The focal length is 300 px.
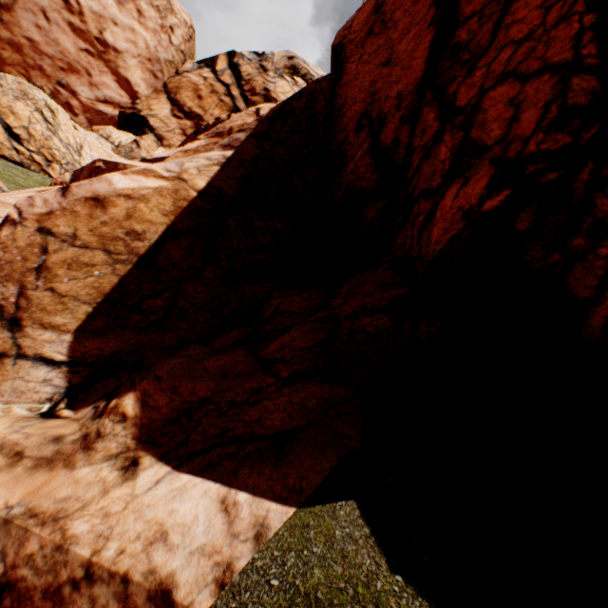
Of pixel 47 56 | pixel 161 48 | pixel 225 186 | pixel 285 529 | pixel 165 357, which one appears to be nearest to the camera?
pixel 285 529

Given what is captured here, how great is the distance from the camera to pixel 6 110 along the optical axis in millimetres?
17156

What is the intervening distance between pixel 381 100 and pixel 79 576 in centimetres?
1181

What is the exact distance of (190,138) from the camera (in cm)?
1658

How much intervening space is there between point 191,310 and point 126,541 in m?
4.85

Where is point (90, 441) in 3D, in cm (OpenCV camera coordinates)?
(-345, 222, 492)

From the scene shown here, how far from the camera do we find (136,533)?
3855 millimetres

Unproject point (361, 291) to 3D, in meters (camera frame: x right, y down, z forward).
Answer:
(1.21, -0.27, 6.41)

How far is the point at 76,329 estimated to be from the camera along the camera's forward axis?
7.06 metres

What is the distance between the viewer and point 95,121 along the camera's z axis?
1110 inches

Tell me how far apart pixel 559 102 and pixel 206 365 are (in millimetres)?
7350

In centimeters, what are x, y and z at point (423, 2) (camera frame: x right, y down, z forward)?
(324, -820, 827)

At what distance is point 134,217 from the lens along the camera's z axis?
772 centimetres

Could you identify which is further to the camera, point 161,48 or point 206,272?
point 161,48

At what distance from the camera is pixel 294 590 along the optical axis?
3203mm

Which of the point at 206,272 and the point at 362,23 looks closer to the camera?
the point at 206,272

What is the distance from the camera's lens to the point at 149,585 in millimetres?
3469

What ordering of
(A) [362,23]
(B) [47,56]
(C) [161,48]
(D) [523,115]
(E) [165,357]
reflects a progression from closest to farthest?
(D) [523,115] → (E) [165,357] → (A) [362,23] → (B) [47,56] → (C) [161,48]

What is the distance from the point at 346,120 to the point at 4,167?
18.5 metres

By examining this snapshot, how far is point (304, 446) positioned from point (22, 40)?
3725 centimetres

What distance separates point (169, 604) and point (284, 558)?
1.33 metres

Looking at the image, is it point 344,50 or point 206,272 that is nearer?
point 206,272

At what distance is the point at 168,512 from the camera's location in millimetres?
4008
